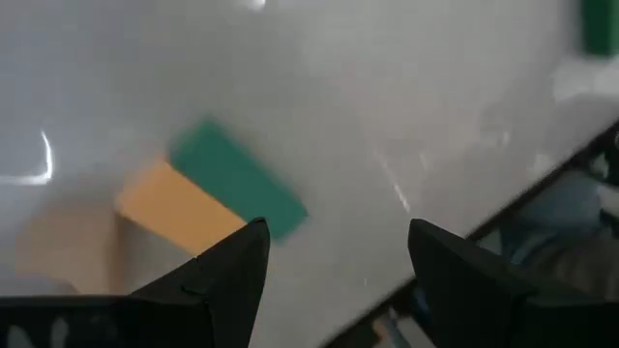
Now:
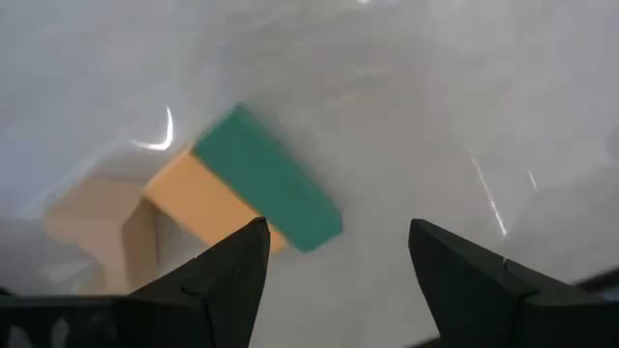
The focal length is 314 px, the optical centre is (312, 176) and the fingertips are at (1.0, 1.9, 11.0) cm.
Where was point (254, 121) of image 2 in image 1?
[223, 132]
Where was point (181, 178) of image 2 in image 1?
[159, 189]
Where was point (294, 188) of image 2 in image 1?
[266, 186]
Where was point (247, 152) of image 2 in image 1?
[223, 158]
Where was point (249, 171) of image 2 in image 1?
[226, 176]
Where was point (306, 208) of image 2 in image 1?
[277, 202]
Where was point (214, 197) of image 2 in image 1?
[194, 203]
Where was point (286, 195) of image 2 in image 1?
[260, 193]
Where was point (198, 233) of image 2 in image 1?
[175, 241]
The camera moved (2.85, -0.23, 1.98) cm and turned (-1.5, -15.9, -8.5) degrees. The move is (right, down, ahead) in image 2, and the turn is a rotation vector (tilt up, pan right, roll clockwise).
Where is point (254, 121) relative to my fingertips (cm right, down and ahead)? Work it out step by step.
Match in image 1: (223, 132)
Lens distortion: small
Corrected for the turn = (223, 132) rotated by (1.5, 15.9, 8.5) degrees = (320, 119)
Shift in x = 320 − 254 = 66 px
Pixels from centre = 320 − 312 = 8 px
Depth = (focal length × move right − pixels from centre × move ahead) ÷ shift = (314 × 2.85 − 8 × 1.98) ÷ 66 = (894.9 − 15.84) ÷ 66 = 879.06 ÷ 66 = 13.3 cm
Right of the camera = (x − centre x) × depth ÷ focal length = (254 − 312) × 13.3 ÷ 314 = -2.5 cm
Down from the camera = (y − centre y) × depth ÷ focal length = (121 − 176) × 13.3 ÷ 314 = -2.3 cm
From the fingertips = (right, down, depth) − fingertips = (-2.5, -2.3, 13.3) − (1.0, 1.9, 11.0) = (-3.5, -4.2, 2.3) cm
Between the fingers? no
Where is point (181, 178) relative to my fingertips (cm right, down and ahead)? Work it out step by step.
Match in image 1: (159, 189)
Lens distortion: small
Corrected for the turn = (159, 189) rotated by (1.5, 15.9, 8.5) degrees = (256, 165)
Shift in x = 256 − 181 = 75 px
Pixels from centre = 256 − 312 = -56 px
Depth = (focal length × move right − pixels from centre × move ahead) ÷ shift = (314 × 2.85 − (-56) × 1.98) ÷ 75 = (894.9 − (-110.88)) ÷ 75 = 1005.78 ÷ 75 = 13.4 cm
Right of the camera = (x − centre x) × depth ÷ focal length = (181 − 312) × 13.4 ÷ 314 = -5.6 cm
Down from the camera = (y − centre y) × depth ÷ focal length = (178 − 176) × 13.4 ÷ 314 = 0.1 cm
From the fingertips = (right, down, depth) − fingertips = (-5.6, 0.1, 13.4) − (1.0, 1.9, 11.0) = (-6.6, -1.8, 2.4) cm
Between the fingers? no
